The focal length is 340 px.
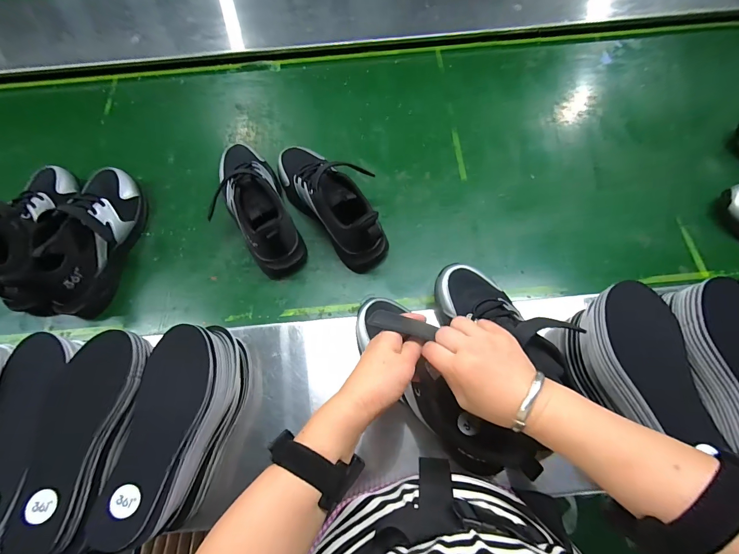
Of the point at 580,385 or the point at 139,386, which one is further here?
the point at 580,385

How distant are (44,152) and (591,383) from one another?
96.5 cm

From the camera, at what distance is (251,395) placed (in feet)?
1.483

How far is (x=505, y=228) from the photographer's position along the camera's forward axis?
0.544 m

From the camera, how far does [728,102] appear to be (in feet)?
2.182

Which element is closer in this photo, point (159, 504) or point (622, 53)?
point (159, 504)

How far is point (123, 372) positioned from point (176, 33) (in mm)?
705

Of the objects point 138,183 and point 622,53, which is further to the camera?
point 622,53

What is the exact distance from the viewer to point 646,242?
0.522m

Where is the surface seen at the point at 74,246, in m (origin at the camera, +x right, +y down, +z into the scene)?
(-0.407, -0.042, 0.469)

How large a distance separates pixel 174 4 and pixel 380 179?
58.9cm

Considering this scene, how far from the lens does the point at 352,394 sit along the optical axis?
0.296 m

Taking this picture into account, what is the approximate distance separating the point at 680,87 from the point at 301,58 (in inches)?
28.97

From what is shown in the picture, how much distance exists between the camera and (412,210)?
568mm

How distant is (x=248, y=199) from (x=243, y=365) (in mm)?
237

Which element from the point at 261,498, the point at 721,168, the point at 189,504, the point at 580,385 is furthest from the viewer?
the point at 721,168

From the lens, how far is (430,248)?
0.543m

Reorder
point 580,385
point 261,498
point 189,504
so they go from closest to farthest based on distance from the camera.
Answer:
1. point 261,498
2. point 189,504
3. point 580,385

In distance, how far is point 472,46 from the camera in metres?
0.690

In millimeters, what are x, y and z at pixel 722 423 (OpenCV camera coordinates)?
(357, 149, 344)

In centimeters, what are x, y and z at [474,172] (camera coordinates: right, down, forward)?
(18.0, -18.0, 58.3)

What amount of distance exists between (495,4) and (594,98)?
0.278 m

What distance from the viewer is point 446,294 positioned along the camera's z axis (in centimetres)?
44.1
